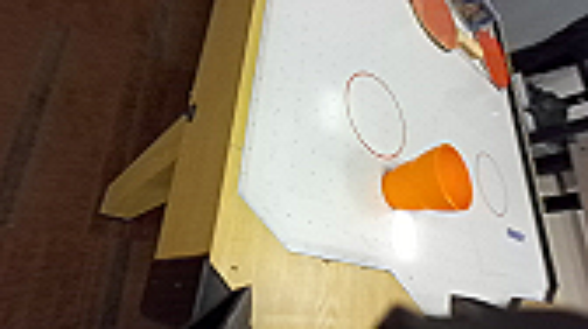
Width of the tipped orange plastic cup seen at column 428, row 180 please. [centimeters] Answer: Best guess: 6.2 cm.
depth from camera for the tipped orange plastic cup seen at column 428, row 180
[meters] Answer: About 0.340 m from the camera.
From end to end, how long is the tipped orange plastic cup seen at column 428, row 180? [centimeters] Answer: close to 10.0 cm
